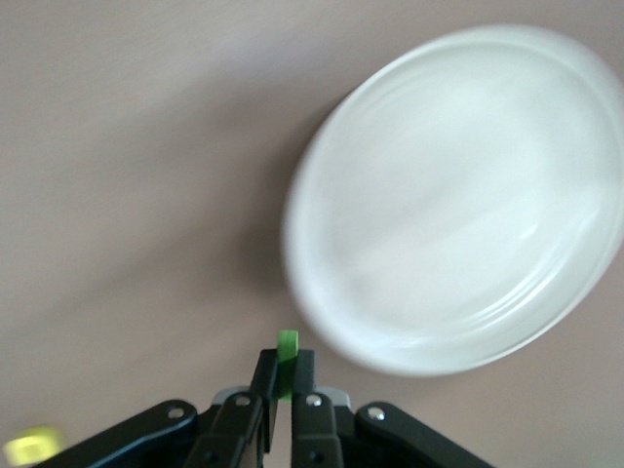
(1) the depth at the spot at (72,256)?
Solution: 0.212 m
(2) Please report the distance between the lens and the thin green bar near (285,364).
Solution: 0.150 m
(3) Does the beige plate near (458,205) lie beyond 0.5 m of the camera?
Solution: no
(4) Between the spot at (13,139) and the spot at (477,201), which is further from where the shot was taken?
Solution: the spot at (477,201)
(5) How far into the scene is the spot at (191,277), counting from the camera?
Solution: 0.225 m
